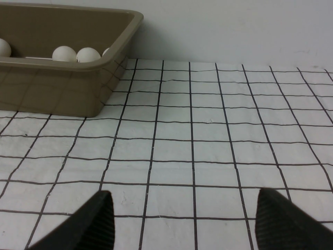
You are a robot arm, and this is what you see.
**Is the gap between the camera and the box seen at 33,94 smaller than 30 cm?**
no

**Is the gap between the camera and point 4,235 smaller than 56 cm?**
yes

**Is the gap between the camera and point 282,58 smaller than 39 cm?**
no

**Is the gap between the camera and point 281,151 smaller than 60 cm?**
yes

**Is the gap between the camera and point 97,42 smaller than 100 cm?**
yes

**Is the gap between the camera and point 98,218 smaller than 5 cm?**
no

